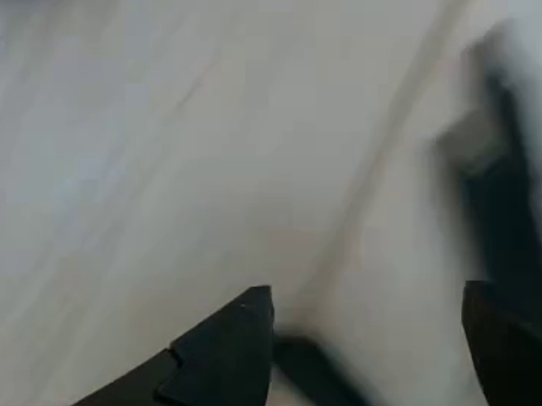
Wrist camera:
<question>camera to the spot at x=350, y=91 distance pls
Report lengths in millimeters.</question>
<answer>In camera coordinates, the spot at x=350, y=91 has a depth of 132 millimetres.</answer>
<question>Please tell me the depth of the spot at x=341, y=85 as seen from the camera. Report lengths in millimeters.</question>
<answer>The estimated depth of the spot at x=341, y=85 from the camera is 132 millimetres.</answer>
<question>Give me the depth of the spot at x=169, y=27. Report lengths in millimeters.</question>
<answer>The range from the camera to the spot at x=169, y=27 is 130 millimetres.</answer>
